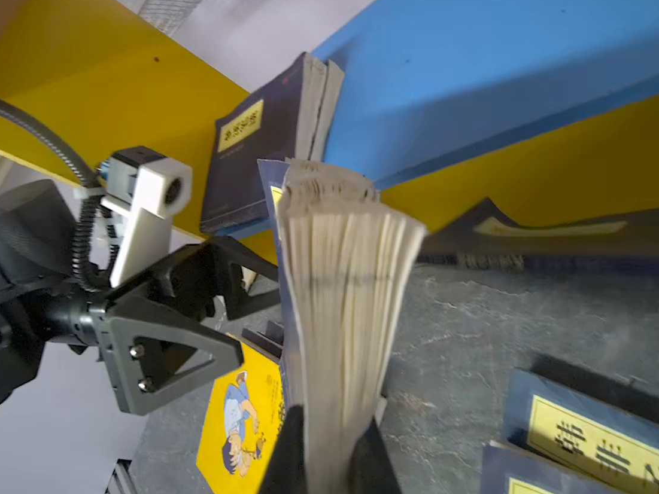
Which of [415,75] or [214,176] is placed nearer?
[415,75]

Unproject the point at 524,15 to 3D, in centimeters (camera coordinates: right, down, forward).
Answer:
(11.4, -12.7, 22.4)

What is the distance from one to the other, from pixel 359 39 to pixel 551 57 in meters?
0.203

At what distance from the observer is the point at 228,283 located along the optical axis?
335 millimetres

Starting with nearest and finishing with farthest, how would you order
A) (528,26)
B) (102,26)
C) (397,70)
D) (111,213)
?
(528,26) → (111,213) → (397,70) → (102,26)

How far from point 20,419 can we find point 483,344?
2.591 feet

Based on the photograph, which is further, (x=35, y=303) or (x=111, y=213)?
(x=35, y=303)

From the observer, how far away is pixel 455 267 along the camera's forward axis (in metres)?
0.377

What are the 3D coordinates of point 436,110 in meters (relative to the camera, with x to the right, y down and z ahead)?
(0.069, -0.084, 0.255)

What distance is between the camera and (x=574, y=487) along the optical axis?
9.55 inches

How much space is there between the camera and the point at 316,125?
33.6cm

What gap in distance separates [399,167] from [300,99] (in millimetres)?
117

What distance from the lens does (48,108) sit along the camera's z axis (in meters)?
0.366

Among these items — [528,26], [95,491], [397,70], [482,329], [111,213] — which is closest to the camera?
[528,26]

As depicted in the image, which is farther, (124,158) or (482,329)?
(482,329)

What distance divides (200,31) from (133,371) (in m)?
0.668

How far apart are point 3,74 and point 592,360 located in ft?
1.699

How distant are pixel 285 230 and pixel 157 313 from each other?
19.5cm

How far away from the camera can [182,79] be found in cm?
46.1

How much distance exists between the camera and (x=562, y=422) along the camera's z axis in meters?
0.265

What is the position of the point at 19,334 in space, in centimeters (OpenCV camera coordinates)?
(-22.5, 5.8, 29.7)

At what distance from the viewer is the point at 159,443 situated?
712 mm

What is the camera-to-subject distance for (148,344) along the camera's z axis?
25.0cm
